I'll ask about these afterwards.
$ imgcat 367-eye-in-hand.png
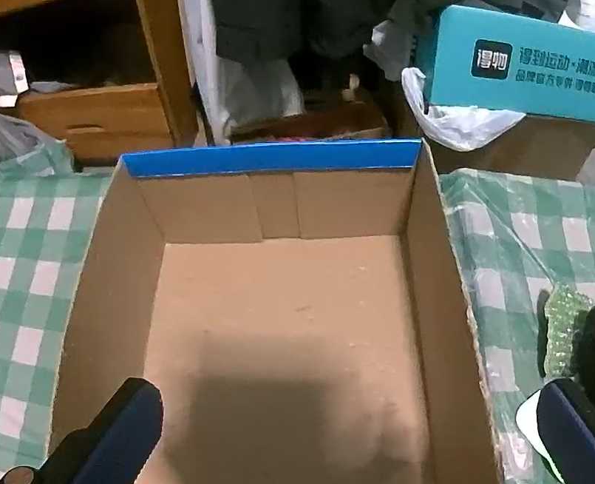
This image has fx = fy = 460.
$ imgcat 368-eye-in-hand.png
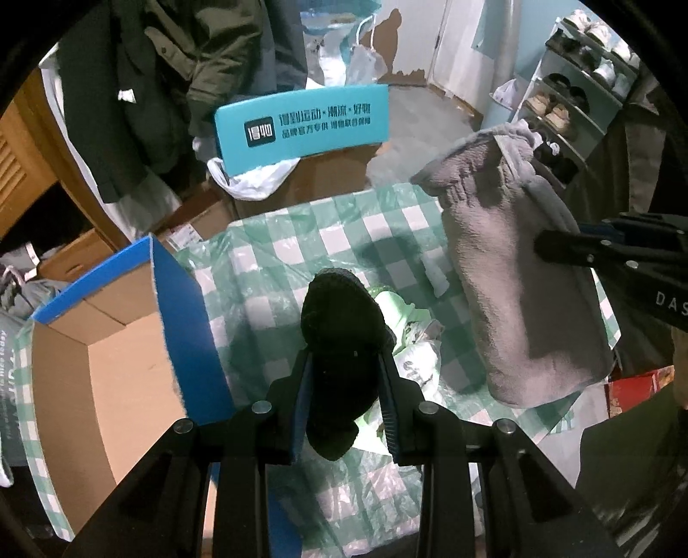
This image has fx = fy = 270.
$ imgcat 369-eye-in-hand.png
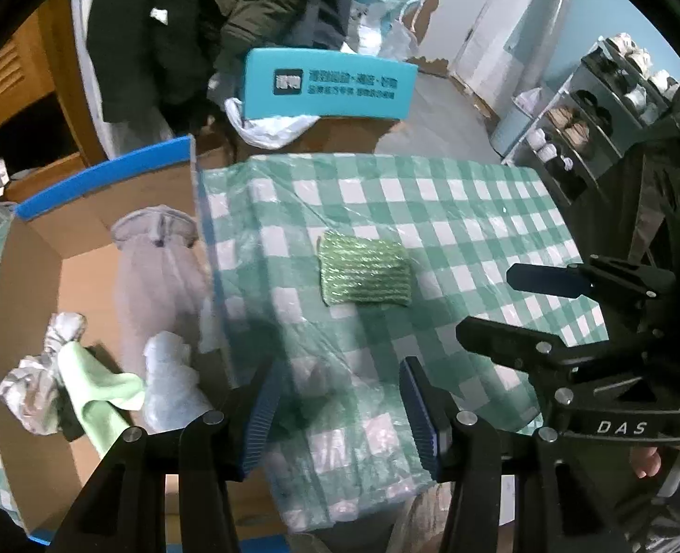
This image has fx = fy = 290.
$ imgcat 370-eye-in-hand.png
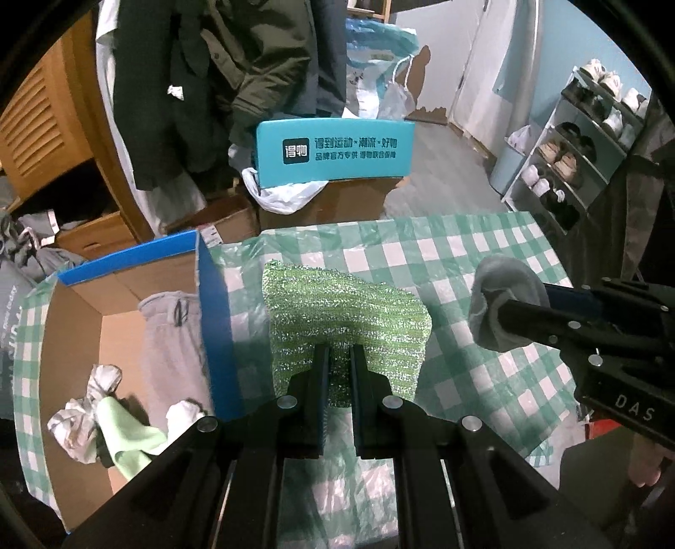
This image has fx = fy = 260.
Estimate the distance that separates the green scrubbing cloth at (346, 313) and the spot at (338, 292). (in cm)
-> 1.2 cm.
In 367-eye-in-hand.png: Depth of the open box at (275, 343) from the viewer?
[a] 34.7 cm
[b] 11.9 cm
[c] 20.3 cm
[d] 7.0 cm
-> a
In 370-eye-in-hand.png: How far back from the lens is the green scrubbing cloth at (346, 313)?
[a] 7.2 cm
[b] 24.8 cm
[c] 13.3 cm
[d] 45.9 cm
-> c
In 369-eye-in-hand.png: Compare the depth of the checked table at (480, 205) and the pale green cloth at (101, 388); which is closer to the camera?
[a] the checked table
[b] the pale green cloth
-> b
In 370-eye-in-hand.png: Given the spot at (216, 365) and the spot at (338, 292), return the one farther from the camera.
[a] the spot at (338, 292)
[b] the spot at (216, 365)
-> b
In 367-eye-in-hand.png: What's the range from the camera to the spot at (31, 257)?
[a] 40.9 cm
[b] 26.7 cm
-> a
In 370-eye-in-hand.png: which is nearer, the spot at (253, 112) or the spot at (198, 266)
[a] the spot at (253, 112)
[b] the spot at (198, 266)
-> b
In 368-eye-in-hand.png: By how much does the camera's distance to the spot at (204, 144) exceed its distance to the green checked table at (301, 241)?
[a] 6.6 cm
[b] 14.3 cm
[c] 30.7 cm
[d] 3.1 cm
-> b
